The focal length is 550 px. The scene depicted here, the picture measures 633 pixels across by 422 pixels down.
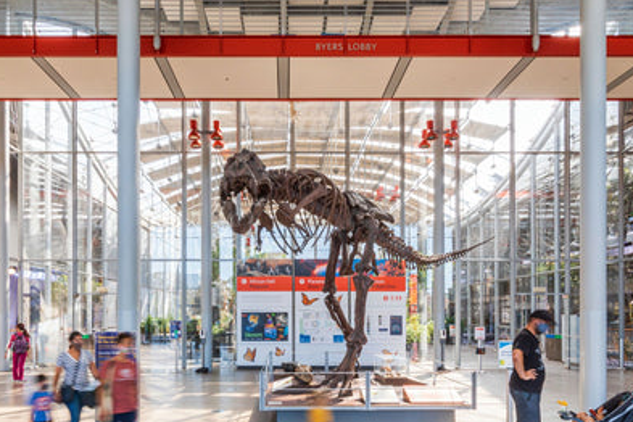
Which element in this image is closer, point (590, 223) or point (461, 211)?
point (590, 223)

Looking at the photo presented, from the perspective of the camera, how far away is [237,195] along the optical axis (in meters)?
8.11

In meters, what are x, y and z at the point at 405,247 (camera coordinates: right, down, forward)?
(1.56, 0.65, 9.86)

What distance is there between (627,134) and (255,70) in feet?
45.2

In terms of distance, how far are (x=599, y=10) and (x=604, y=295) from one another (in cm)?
377

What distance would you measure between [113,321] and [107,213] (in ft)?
11.4

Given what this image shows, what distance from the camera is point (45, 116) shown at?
16846 millimetres

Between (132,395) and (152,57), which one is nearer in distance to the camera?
(132,395)

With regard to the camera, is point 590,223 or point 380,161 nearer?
point 590,223

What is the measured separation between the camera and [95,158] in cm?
1709

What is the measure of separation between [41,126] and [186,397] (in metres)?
10.6

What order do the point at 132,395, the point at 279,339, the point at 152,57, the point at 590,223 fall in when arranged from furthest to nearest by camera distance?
the point at 279,339, the point at 152,57, the point at 590,223, the point at 132,395

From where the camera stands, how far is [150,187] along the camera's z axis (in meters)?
17.5

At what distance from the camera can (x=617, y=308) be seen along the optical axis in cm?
1751

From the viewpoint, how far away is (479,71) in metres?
10.4

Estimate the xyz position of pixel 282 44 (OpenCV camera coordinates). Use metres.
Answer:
(-0.59, -2.80, 9.43)

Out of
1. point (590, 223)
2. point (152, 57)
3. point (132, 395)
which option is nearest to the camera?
point (132, 395)

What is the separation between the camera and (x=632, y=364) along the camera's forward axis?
16.6 metres

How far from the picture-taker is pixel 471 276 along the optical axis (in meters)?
18.6

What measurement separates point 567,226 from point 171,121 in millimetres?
12715

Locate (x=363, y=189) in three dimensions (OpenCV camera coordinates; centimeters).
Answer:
(147, -68, 1783)

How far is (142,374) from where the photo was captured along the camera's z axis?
14.1m

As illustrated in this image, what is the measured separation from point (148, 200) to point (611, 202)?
15.0 metres
